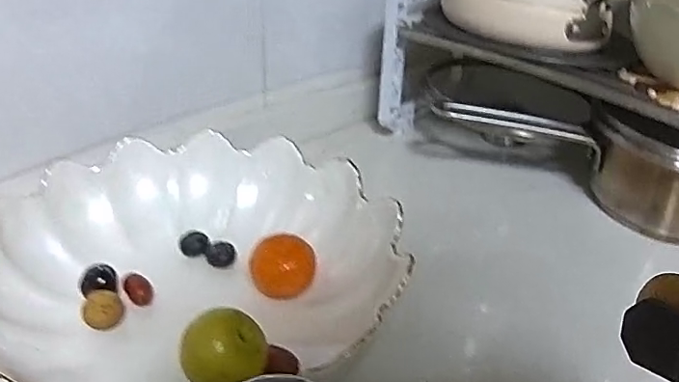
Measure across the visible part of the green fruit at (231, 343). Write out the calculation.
Physical size ≈ 4.7 cm
Edges: (182, 369), (261, 329)
Apparent size = √((261 - 182)² + (369 - 329)²) = 89 px
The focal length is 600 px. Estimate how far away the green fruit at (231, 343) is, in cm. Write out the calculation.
Distance = focal length × physical size / apparent size = 600 × 4.7 / 89 = 31.7 cm
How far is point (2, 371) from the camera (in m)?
0.277
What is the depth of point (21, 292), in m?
0.376
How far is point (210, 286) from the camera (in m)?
0.412
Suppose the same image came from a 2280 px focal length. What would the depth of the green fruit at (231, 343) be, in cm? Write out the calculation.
Distance = focal length × physical size / apparent size = 2280 × 4.7 / 89 = 120.4 cm
